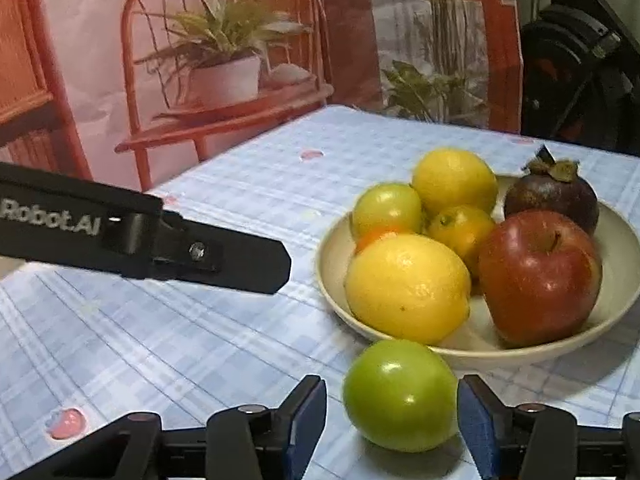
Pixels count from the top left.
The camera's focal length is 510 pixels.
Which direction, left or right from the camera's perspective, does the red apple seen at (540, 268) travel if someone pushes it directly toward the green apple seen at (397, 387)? left
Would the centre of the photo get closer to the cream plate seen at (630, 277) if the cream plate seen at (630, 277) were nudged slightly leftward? yes
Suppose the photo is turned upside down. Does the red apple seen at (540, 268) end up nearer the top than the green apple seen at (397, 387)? no
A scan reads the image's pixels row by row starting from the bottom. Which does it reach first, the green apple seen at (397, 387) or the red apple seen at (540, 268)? the green apple
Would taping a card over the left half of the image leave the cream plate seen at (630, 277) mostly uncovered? yes
